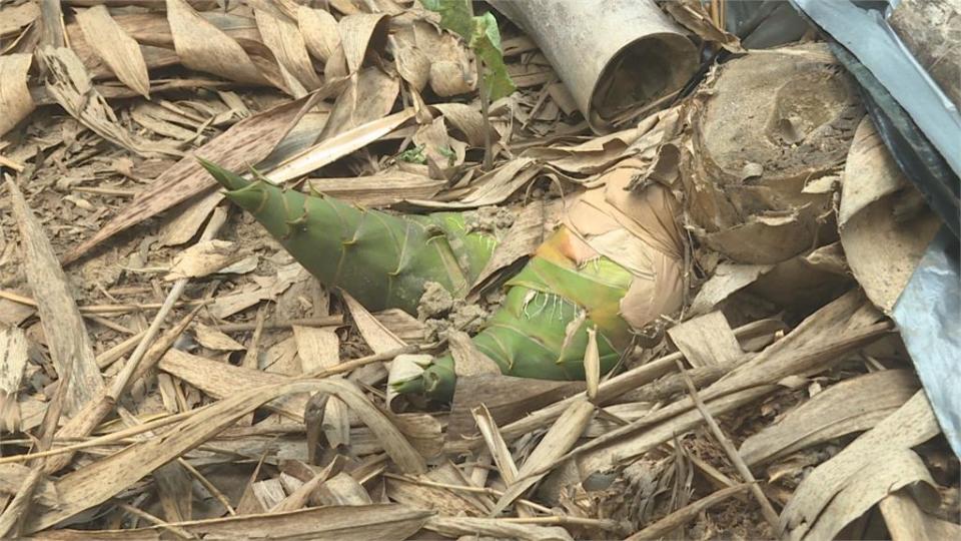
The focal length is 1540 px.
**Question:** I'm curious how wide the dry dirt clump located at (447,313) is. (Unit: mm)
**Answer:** Roughly 34 mm.

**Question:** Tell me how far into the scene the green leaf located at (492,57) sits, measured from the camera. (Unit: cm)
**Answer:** Around 124.3 cm.

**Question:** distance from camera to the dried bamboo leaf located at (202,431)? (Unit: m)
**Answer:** 1.054 m.

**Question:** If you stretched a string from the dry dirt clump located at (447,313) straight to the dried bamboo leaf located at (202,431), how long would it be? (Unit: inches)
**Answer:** I'd say 8.6 in.

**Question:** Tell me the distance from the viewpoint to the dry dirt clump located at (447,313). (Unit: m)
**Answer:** 1.176 m.

